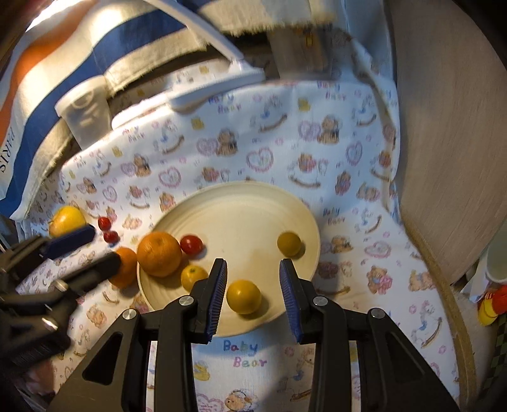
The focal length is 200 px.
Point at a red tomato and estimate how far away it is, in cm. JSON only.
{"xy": [190, 243], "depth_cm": 20.2}
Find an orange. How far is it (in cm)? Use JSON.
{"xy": [159, 252], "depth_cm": 17.2}
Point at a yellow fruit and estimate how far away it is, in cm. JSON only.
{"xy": [243, 295], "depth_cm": 14.4}
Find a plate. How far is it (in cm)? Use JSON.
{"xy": [240, 219], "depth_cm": 24.0}
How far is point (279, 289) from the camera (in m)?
0.166
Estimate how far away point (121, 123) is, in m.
0.235
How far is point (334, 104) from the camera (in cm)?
19.8
